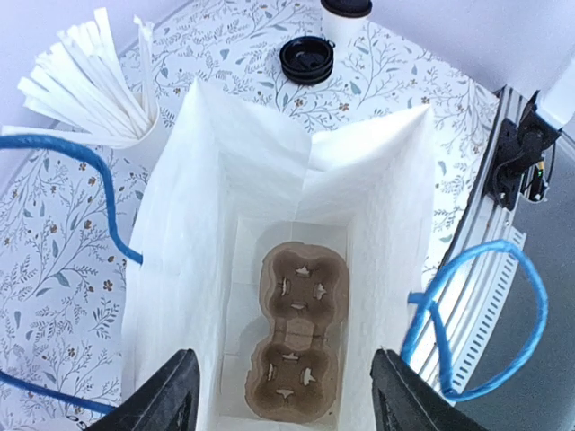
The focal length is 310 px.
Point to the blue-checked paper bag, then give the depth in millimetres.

No blue-checked paper bag in view, so I can't say.

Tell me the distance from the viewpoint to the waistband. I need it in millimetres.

This photo doesn't show any waistband.

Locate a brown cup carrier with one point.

(300, 337)

